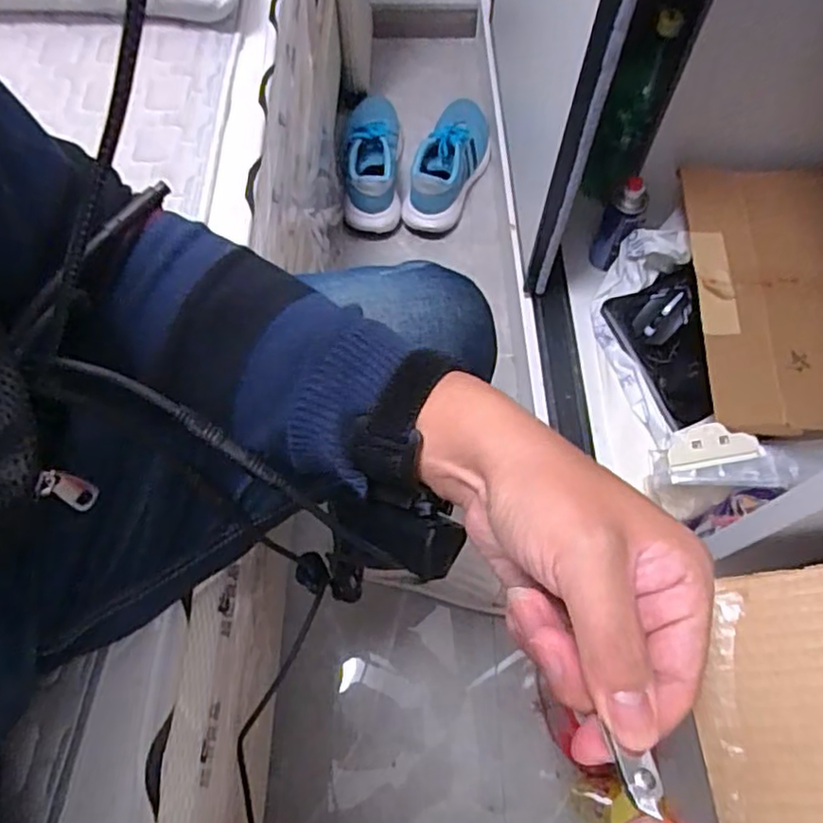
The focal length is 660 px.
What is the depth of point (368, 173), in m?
1.101
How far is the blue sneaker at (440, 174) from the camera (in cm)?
117.1
